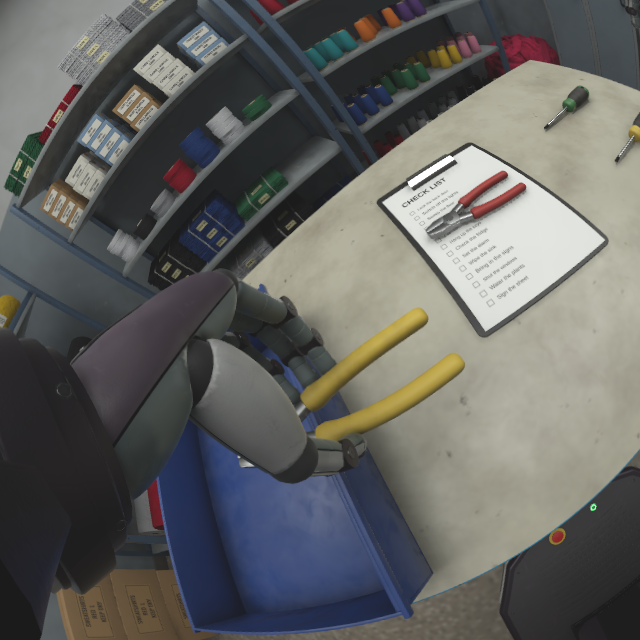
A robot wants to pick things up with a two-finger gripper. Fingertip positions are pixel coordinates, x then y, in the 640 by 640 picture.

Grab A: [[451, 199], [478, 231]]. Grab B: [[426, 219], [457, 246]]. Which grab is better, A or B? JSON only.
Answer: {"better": "A", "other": "off_balance"}

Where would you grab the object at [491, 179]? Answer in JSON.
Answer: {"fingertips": [[464, 192], [498, 217]]}

